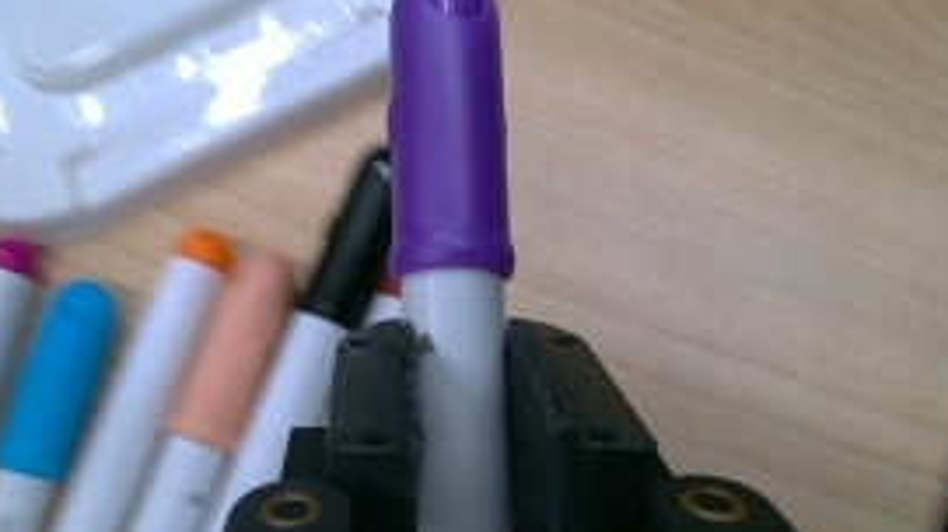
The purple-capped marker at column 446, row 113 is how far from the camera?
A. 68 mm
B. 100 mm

B

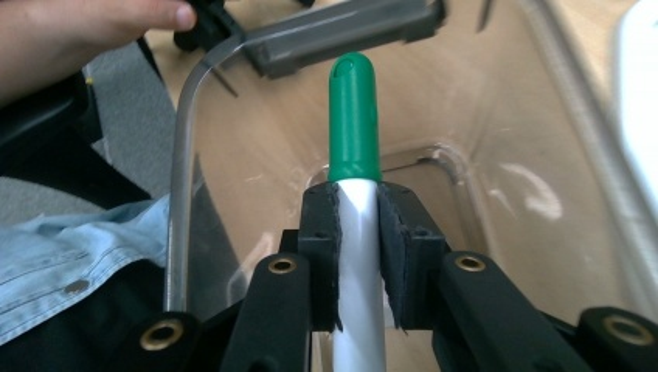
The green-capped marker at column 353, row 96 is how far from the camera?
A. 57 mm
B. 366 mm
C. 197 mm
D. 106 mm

D

